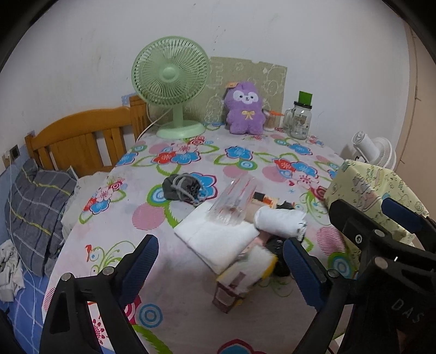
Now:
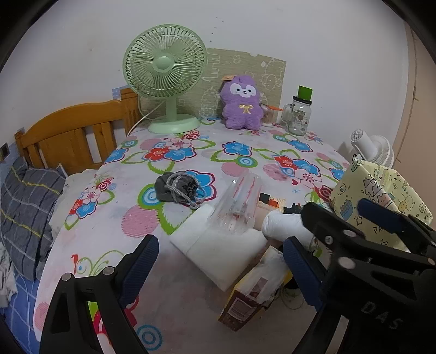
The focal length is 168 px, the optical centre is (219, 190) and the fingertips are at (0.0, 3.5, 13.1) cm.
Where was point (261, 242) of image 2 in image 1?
[252, 233]
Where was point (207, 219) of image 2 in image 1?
[206, 213]
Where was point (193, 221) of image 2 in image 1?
[194, 215]
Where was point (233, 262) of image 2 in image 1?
[227, 249]
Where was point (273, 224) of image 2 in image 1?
[263, 218]
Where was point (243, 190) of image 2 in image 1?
[237, 188]
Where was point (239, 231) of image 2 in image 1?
[233, 222]
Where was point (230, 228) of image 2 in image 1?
[225, 220]
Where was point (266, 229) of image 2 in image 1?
[257, 222]
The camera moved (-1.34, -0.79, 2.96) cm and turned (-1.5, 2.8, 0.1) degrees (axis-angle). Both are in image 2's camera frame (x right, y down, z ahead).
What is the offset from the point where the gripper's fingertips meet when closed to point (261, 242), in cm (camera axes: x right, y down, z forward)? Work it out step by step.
Match in image 1: (252, 233)
Lens distortion: small
With the camera's turn undone = (252, 233) rotated by (1.5, -2.8, -0.1) degrees = (243, 228)
Parallax in x = 243 - 261 = -18 px
Pixels from centre = 243 - 219 = 24 px
Depth = (focal length * move right - pixels from centre * move ahead) / parallax = (168 * (-1.34) - 24 * 2.96) / (-18) = (-225.12 - 71.04) / (-18) = -296.16 / (-18) = 16.5 cm
Right of the camera ~ 4.3 cm
Down from the camera ~ 5.4 cm
Offset = (right, down, depth) - fingertips = (4.3, 5.4, 16.5) - (0.0, 3.5, 13.1) = (4.3, 1.9, 3.4) cm
Between the fingers? no
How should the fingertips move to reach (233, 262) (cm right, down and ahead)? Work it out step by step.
Match in image 1: (227, 249)
Lens distortion: too large to triangulate
Estimated depth ~ 14.8 cm
Right of the camera ~ 1.3 cm
Down from the camera ~ 6.8 cm
Offset = (right, down, depth) - fingertips = (1.3, 6.8, 14.8) - (0.0, 3.5, 13.1) = (1.3, 3.3, 1.7) cm
Between the fingers? no
